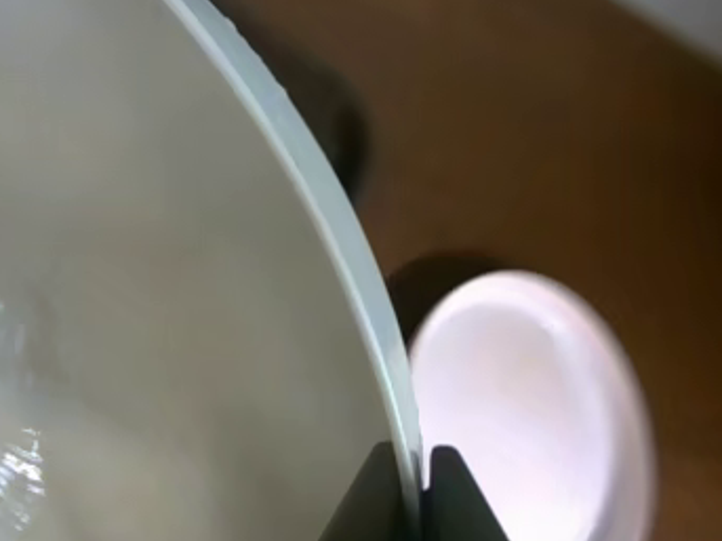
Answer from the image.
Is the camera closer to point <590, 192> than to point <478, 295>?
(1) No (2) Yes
(1) No
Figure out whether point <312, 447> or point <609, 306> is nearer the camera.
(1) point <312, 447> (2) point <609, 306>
(1) point <312, 447>
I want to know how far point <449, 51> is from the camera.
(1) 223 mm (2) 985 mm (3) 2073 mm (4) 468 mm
(4) 468 mm
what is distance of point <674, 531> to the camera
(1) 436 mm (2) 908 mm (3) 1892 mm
(1) 436 mm
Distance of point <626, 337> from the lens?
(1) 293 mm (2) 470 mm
(2) 470 mm
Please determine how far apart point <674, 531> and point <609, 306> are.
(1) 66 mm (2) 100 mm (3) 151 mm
(3) 151 mm
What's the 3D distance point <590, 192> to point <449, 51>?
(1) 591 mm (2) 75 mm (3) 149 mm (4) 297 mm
(3) 149 mm
